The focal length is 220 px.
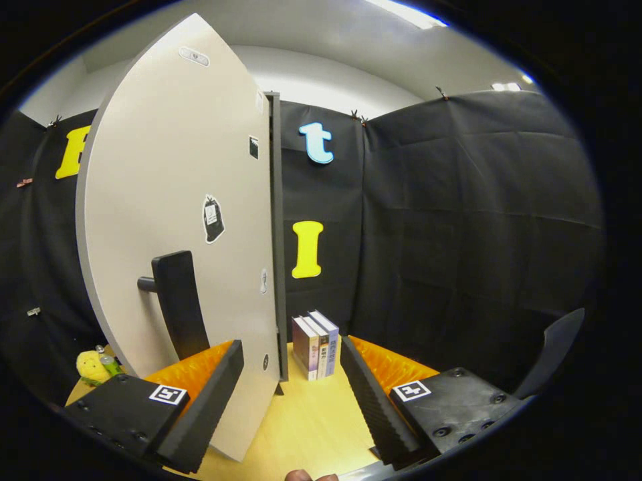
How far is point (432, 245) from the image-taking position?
34.09 inches

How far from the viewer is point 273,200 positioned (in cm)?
39.6

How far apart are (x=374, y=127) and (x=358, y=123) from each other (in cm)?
11.0

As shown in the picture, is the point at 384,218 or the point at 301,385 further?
the point at 384,218

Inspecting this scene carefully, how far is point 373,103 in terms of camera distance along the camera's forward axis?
1200mm

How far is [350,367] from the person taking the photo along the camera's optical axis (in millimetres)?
113

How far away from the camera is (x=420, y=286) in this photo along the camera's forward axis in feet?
2.999

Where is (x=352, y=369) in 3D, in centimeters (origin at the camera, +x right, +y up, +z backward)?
(2.2, -8.7, -10.9)

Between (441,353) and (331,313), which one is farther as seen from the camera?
(331,313)

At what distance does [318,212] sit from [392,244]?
40.5cm

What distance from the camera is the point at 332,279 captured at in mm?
1110

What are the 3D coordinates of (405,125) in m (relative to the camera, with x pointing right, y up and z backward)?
(0.439, 0.650, -0.886)

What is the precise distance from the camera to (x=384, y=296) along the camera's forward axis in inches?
42.73

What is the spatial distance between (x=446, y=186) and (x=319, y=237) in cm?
64.0

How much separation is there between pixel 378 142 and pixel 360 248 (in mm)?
680

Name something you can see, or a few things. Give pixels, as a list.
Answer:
- dark handle [178,304]
- yellow soft toy [91,366]
- cabinet door [172,200]
- person [299,475]

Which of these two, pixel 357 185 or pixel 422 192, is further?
pixel 357 185

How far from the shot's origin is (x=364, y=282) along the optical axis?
45.46 inches
